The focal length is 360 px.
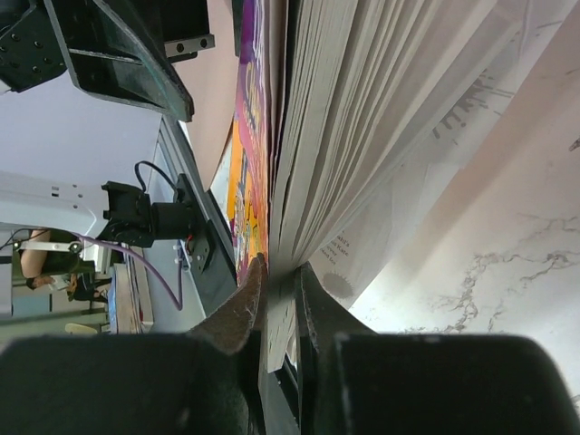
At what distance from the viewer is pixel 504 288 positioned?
19.6 cm

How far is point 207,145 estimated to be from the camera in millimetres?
560

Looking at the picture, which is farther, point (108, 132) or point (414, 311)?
point (108, 132)

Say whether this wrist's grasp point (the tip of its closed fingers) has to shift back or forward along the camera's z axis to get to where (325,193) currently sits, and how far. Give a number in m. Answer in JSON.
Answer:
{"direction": "back", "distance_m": 0.030}

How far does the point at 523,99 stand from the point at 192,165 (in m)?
0.538

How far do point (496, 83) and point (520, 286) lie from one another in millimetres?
114

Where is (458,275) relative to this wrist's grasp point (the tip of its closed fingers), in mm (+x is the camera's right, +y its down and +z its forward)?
(107, 15, 70)

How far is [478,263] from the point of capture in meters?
0.208

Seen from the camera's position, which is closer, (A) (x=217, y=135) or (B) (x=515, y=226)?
(B) (x=515, y=226)

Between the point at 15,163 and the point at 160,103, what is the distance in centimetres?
73.6

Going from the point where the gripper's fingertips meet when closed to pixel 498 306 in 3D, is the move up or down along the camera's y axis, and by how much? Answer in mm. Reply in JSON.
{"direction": "down", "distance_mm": 29}

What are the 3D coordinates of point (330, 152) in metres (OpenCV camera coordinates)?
(0.013, -0.021, 0.113)

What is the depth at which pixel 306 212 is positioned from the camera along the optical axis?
12.2 cm

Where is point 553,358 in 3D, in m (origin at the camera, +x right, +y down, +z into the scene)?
(0.025, 0.013, 0.033)

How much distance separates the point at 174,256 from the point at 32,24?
490 mm

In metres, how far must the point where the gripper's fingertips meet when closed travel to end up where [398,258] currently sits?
0.136

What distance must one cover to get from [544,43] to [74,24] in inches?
9.60

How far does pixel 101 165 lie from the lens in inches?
31.78

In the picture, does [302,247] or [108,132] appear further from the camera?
[108,132]

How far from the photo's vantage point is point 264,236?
0.132 m

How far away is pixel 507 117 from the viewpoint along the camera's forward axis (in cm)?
19.4

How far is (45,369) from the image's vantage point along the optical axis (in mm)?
32

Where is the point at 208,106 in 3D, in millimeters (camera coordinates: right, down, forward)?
(-122, -173, 545)

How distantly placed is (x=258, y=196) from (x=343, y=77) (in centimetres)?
5.7

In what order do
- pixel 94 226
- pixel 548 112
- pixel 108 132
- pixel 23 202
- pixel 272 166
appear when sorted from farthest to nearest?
pixel 108 132, pixel 94 226, pixel 23 202, pixel 548 112, pixel 272 166

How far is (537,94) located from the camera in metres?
0.182

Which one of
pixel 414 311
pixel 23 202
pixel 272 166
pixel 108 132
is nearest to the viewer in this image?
pixel 272 166
